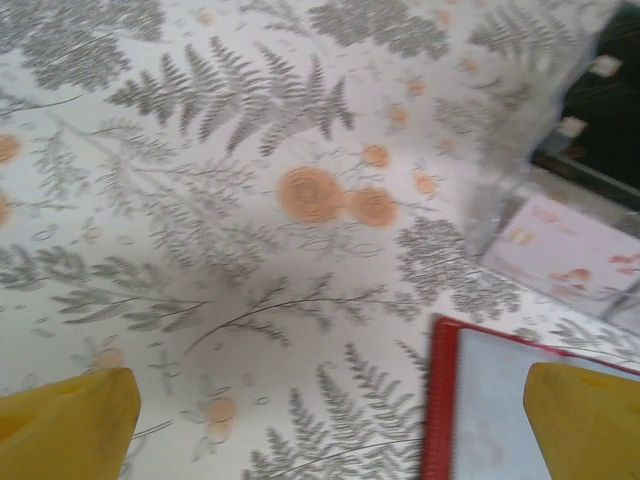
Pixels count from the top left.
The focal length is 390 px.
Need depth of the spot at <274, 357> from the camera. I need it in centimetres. about 20.0 centimetres
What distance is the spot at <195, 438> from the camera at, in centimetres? about 17.8 centimetres
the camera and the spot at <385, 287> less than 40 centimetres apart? yep
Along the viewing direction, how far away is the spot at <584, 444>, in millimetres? about 73 millimetres
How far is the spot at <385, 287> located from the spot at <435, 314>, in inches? about 1.3 inches
